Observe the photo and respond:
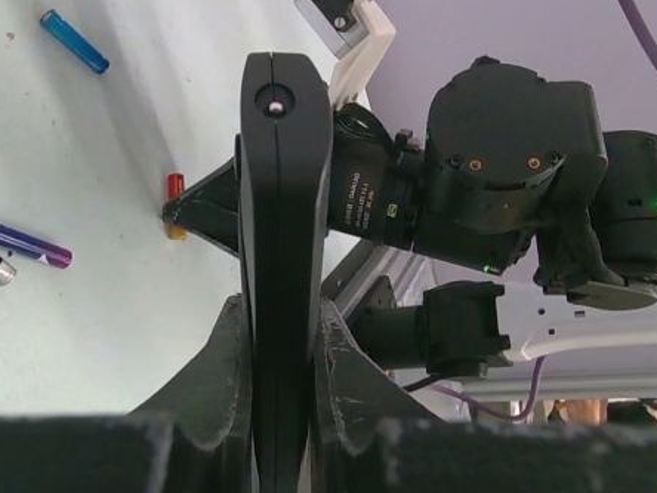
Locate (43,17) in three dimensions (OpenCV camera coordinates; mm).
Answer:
(-153, -123, 295)

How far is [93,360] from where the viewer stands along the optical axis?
0.299 m

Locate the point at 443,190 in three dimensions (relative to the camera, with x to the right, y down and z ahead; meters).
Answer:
(0.050, -0.025, 0.259)

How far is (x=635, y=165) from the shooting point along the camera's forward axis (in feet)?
0.958

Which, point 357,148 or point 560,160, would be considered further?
point 357,148

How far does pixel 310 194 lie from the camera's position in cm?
8.2

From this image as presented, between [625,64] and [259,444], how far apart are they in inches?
29.46

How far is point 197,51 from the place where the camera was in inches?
16.81

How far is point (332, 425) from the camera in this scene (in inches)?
2.99

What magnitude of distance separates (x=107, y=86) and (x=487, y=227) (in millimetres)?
232

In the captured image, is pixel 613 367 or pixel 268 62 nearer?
pixel 268 62

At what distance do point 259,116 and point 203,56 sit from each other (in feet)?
1.242

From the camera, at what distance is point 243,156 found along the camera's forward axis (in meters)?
0.086

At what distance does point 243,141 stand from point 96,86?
0.285 metres

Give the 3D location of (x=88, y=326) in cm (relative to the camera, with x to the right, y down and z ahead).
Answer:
(-12.7, 4.2, 29.9)

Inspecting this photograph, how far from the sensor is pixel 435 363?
54.3 cm

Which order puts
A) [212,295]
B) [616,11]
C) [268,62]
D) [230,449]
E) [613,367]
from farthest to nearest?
[613,367] → [616,11] → [212,295] → [268,62] → [230,449]

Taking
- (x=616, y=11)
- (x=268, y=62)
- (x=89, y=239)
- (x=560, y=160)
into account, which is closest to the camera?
(x=268, y=62)

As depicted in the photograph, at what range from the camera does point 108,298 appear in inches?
12.39

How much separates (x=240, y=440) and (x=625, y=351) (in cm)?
89.4

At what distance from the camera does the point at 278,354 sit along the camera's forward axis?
0.323 ft

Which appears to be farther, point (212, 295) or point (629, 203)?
point (212, 295)

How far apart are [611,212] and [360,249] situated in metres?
0.393
